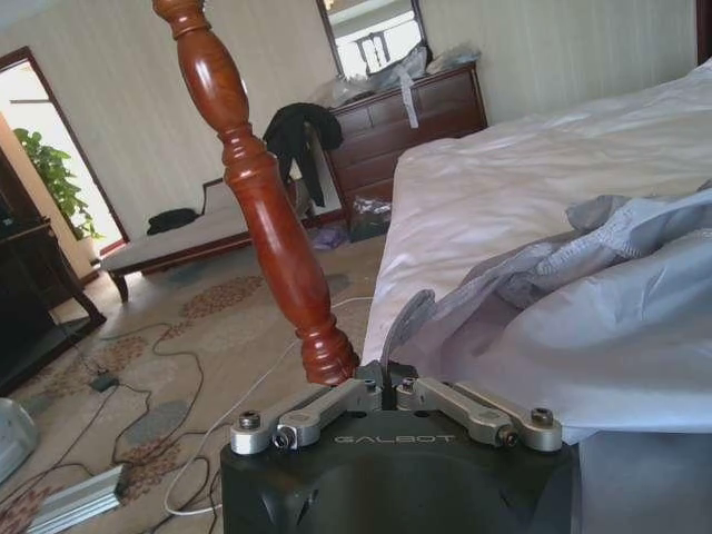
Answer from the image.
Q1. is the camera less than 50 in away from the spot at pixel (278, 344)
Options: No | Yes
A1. No

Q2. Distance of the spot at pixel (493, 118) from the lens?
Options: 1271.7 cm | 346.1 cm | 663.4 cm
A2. 346.1 cm

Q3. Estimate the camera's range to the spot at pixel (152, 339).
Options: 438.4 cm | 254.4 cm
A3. 254.4 cm

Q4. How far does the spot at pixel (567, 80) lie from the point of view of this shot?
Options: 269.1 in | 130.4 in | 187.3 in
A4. 130.4 in

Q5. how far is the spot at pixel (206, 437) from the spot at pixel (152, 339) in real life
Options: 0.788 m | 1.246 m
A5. 1.246 m

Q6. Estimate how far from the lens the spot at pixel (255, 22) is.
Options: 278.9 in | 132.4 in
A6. 132.4 in

